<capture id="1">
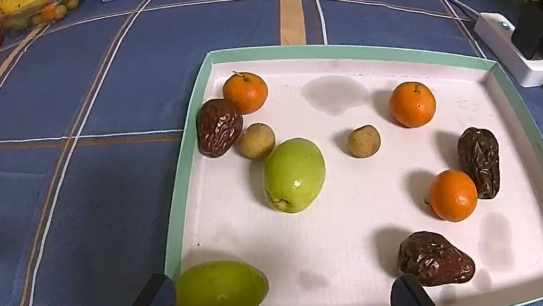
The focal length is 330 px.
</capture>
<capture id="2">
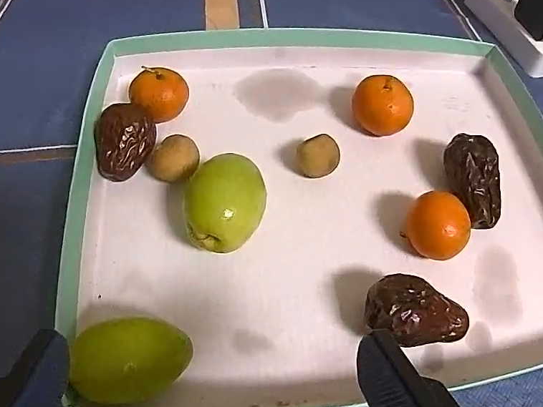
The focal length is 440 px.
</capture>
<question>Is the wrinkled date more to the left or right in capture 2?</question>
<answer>left</answer>
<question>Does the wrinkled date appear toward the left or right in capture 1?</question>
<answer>right</answer>
